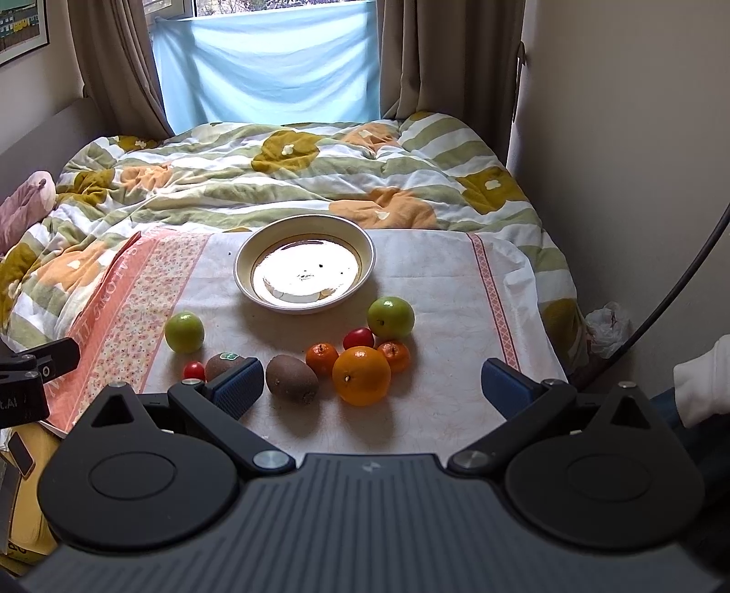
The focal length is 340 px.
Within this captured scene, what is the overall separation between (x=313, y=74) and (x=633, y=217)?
1466mm

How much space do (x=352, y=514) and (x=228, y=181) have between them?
113.2 centimetres

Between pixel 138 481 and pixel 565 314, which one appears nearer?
pixel 138 481

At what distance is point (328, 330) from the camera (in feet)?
1.378

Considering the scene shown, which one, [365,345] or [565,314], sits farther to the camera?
[565,314]

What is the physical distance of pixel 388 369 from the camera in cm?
33.3

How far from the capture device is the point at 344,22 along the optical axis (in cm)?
123.2

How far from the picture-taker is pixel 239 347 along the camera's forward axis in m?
0.398

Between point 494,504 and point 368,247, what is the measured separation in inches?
17.78

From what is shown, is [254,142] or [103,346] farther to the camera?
[254,142]

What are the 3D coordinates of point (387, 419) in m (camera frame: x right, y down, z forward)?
(0.019, 0.146, 0.336)

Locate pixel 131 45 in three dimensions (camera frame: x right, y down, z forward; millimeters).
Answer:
(-1123, -1110, 1011)

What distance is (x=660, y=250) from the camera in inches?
22.94

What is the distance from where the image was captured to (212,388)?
94 millimetres

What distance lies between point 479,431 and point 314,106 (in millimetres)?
1620

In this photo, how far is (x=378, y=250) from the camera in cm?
52.8

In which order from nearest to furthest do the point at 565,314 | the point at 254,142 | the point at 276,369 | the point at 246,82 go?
the point at 276,369
the point at 565,314
the point at 254,142
the point at 246,82

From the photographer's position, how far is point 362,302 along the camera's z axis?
454 millimetres

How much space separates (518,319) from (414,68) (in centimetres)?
113.9

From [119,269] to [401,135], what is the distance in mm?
1152

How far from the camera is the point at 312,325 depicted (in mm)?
425

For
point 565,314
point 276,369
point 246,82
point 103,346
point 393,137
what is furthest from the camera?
point 246,82

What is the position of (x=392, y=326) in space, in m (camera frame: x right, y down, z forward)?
(0.026, 0.052, 0.379)
